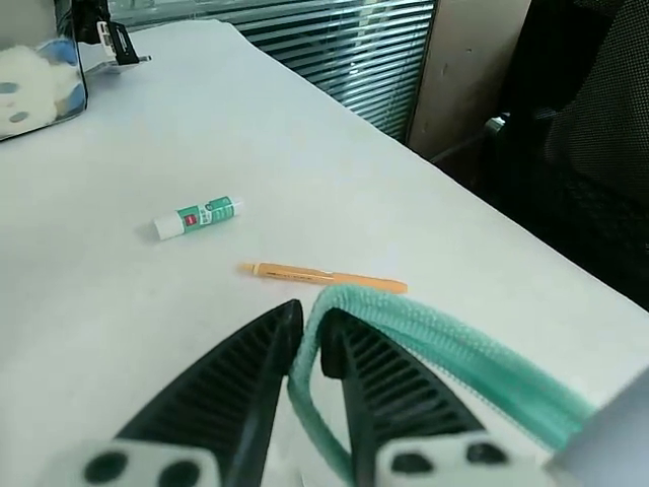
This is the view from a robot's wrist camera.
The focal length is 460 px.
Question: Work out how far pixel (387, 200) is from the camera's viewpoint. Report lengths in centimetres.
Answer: 35.8 centimetres from the camera.

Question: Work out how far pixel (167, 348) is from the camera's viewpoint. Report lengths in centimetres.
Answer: Its depth is about 26.7 centimetres.

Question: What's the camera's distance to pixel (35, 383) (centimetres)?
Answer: Around 24.7 centimetres.

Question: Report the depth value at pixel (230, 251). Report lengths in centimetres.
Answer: Maybe 31.0 centimetres.

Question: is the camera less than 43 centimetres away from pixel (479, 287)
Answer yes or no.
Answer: yes

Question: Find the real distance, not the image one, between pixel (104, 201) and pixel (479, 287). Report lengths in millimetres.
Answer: My estimate is 267 millimetres.

